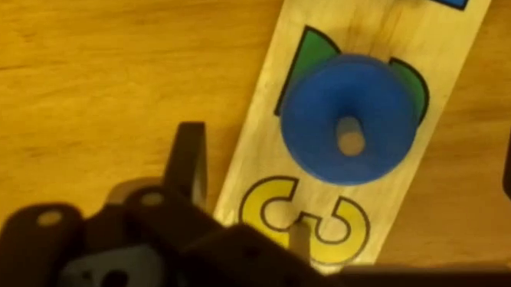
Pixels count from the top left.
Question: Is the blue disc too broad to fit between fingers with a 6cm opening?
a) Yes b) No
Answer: b) No

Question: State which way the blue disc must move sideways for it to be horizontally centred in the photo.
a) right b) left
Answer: b) left

